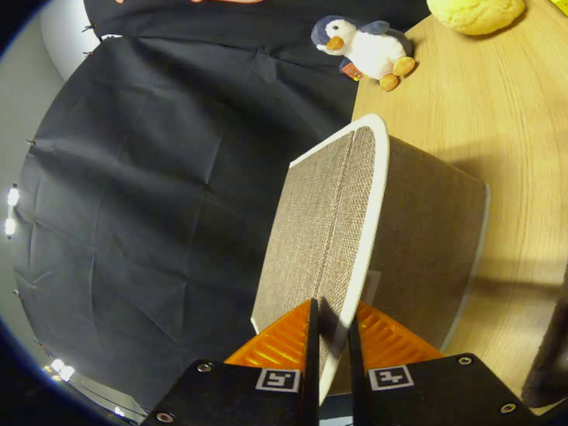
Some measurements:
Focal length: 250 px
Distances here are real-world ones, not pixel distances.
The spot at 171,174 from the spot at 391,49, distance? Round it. roughly 79 centimeters
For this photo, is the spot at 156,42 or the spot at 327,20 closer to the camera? the spot at 327,20
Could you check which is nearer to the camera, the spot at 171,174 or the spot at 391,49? the spot at 391,49
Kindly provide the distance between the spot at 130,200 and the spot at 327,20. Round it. roughly 86 centimeters
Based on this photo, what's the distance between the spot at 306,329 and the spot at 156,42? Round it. roughly 126 centimeters
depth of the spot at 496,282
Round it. roughly 17 centimeters
